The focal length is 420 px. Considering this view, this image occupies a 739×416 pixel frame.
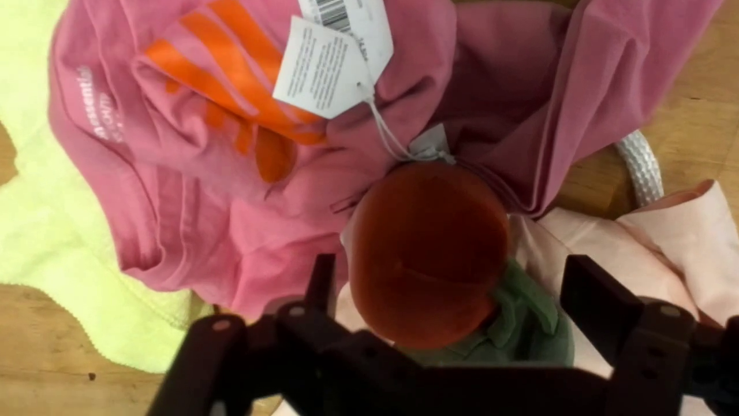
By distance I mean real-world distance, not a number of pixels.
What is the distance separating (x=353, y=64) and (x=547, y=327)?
0.13m

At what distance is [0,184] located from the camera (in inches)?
9.62

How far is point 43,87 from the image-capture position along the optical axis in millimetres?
227

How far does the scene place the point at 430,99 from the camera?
181 mm

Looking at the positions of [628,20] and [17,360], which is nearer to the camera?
[628,20]

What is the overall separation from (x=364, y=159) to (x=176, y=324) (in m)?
0.16

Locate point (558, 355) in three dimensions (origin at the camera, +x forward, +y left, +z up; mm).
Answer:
(176, -78, -60)

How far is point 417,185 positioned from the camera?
0.17m

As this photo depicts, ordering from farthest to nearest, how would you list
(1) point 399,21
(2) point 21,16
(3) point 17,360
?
(3) point 17,360 > (2) point 21,16 > (1) point 399,21

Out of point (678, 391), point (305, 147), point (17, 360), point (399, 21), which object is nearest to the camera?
point (678, 391)

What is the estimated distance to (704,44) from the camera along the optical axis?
0.21 metres

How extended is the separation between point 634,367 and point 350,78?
13.3cm

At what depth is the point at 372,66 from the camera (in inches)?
6.58

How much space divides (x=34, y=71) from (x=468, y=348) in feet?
0.86

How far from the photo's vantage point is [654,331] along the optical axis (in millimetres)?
100

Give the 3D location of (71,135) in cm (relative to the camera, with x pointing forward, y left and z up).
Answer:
(16.7, 11.8, 3.0)

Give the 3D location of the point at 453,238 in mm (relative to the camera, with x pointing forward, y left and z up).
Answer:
(165, -32, -11)

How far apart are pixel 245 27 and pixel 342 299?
0.14 meters

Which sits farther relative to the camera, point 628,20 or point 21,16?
point 21,16

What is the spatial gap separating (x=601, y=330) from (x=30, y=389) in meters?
0.36

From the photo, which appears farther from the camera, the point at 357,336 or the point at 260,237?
the point at 260,237

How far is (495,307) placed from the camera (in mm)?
180

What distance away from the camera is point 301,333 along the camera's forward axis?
10.5cm
